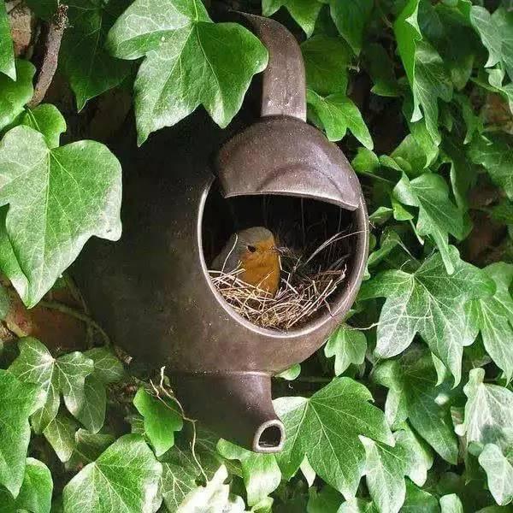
(1) Do you think the ivy leaf near x=427, y=308 or the metal teapot near x=173, y=257 is closer to the camera?
Solution: metal teapot
(2) Do you think the surface at x=326, y=161 or the surface at x=476, y=16 is closer to the camera?
Solution: surface at x=326, y=161
(3) For this image, determine the depth of the surface at x=33, y=283. (Unit: cm) Leave out the unit.
Solution: 70.3
(4) Determine the distance from the ivy leaf near x=427, y=308 to the surface at x=11, y=164. (Unit: cm) Leave out the unit.
Solution: 35.9
(5) Work out how far the surface at x=11, y=164 is from the camera's viewpoint. (Unit: cm) Leave out the unit.
Solution: 71.1
(6) Estimate the real-world distance between the surface at x=326, y=161 and the metal teapot near x=173, y=257. (Unit: cm) Leave out the unit.
Solution: 11.8
